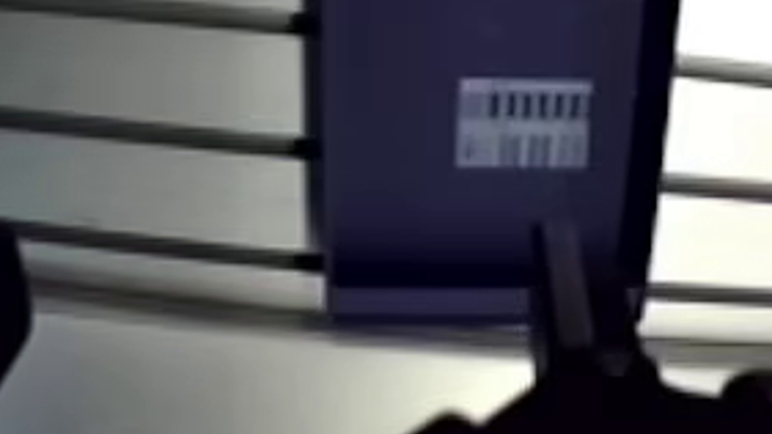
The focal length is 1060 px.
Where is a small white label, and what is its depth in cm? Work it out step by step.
Location: (523, 116)
Opposite edges: (457, 124), (589, 124)
Size in pixels = 589 - 457 = 132 px
Physical size ≈ 5.1 cm
Distance from the camera = focal length × physical size / size in pixels = 1060 × 5.1 / 132 = 41.0 cm
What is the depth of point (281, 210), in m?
0.419
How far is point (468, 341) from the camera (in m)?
0.440
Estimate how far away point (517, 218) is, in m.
0.418
